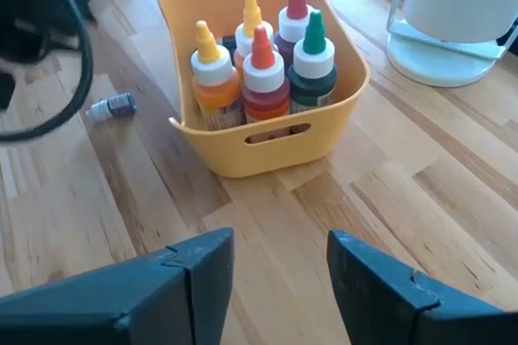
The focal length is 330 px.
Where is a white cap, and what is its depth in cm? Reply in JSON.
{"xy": [312, 65], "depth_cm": 21.9}
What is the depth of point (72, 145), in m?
0.333
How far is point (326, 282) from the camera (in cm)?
23.9
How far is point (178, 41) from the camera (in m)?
0.328
